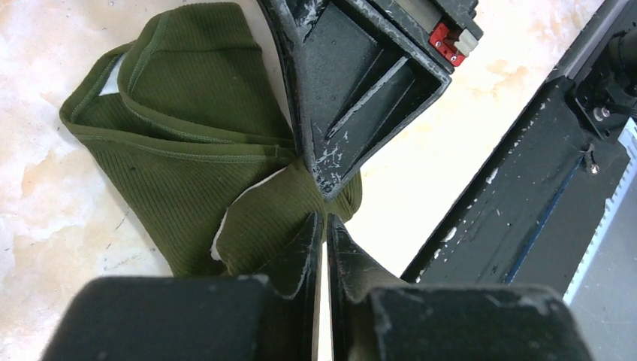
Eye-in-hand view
### Give the horizontal offset in the image from the fingertips to the olive fabric at [184, 134]. Give it in cm.
6.7 centimeters left

### What advance is still needed to bring the fingertips level with the olive fabric at [184, 134] (cm)?
About 3.5 centimeters

